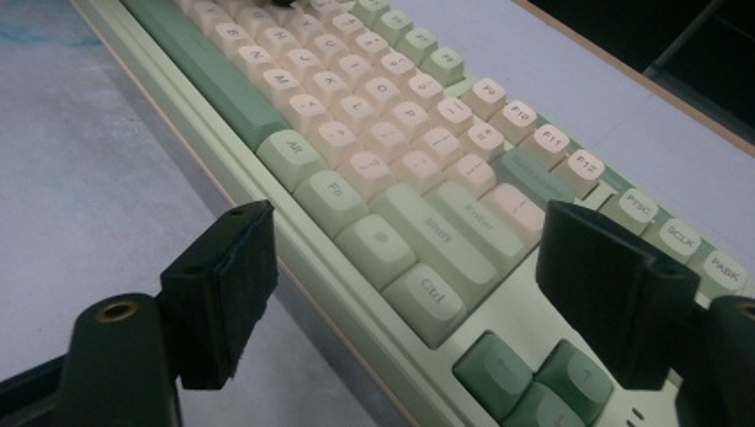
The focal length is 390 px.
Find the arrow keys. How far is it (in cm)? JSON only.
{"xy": [572, 381], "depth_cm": 11.2}
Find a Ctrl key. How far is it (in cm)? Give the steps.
Pixel: (426, 301)
Edges: (403, 277), (453, 330)
Size in pixels = √((453 − 403)² + (330 − 277)²) = 73 px
True size ≈ 2.2 cm
Depth = focal length × true size / size in pixels = 390 × 2.2 / 73 = 11.8 cm
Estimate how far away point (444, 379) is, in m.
0.11
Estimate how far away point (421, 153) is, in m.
0.16
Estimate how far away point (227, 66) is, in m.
0.16
